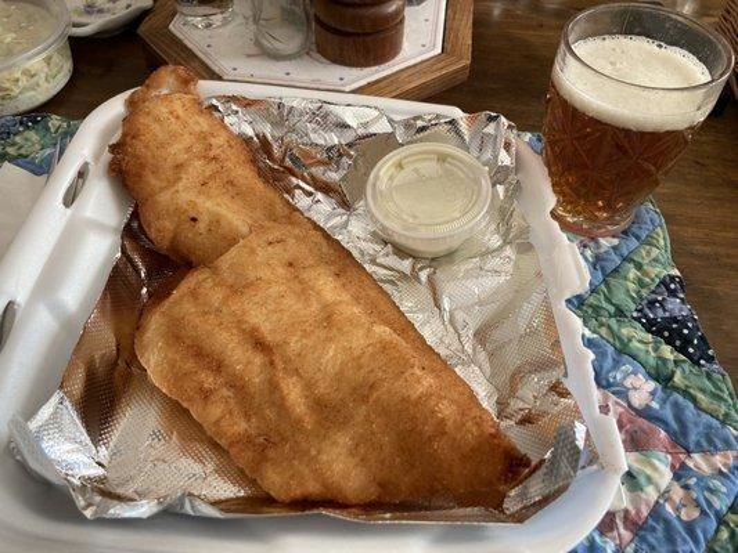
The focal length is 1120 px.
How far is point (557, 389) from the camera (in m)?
0.46
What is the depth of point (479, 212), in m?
0.52
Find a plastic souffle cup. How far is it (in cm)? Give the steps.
Position in the image: (428, 198)
Opposite edges: (367, 202), (490, 194)
Span in the image = √((490 - 367)² + (202 - 194)²) = 123 px
Physical span ≈ 5.8 cm
Depth = focal length · physical span / span in the image = 1120 · 5.8 / 123 = 52.8 cm
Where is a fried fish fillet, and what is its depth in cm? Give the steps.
Position in the image: (291, 333)
Opposite edges: (125, 122), (457, 503)
Span in the image = √((457 - 125)² + (503 - 122)²) = 505 px
Physical span ≈ 20.6 cm
Depth = focal length · physical span / span in the image = 1120 · 20.6 / 505 = 45.7 cm
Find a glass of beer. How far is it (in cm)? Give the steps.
Position in the image: (626, 107)
Opposite edges: (568, 228), (670, 13)
Span in the image = √((670 - 568)² + (228 - 13)²) = 238 px
Physical span ≈ 11.4 cm
Depth = focal length · physical span / span in the image = 1120 · 11.4 / 238 = 53.6 cm
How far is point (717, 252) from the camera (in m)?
0.57
